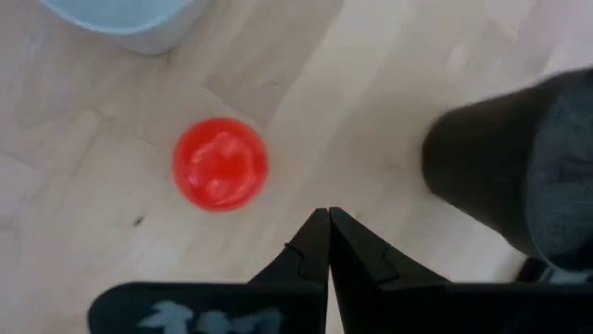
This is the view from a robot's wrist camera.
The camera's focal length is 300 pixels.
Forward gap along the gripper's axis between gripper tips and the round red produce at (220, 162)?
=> 5.1 cm
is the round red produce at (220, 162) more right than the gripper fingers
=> no
